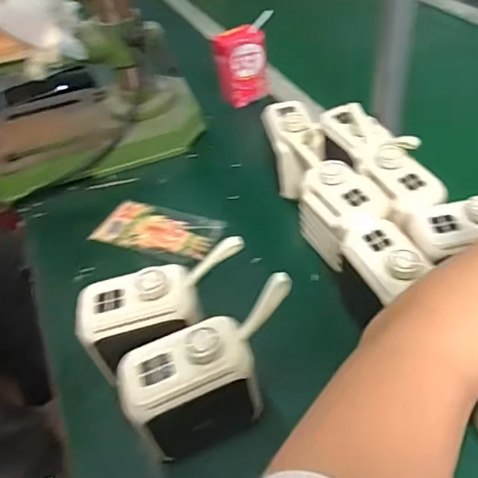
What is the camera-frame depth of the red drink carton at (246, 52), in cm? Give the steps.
Opposite edges: (273, 10), (235, 108)
Real size parallel to the image plane ≈ 15.8 cm
Size in pixels = √((273 − 235)² + (108 − 10)²) = 105 px
Focal length ≈ 470 px
Distance from the camera = focal length × real size / size in pixels = 470 × 15.8 / 105 = 70.7 cm
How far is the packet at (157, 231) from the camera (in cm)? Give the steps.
Opposite edges: (104, 219), (215, 245)
Real size parallel to the image plane ≈ 13.1 cm
Size in pixels = √((215 − 104)² + (245 − 219)²) = 114 px
Distance from the camera = focal length × real size / size in pixels = 470 × 13.1 / 114 = 54.0 cm
